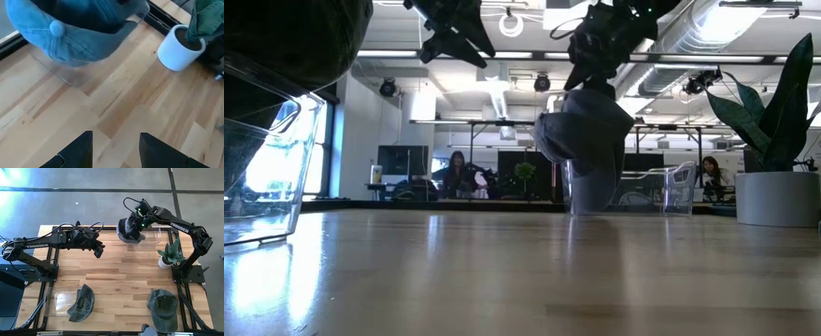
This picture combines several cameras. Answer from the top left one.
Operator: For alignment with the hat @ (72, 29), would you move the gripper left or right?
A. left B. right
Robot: A
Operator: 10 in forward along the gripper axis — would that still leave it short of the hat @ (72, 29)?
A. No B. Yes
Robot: A
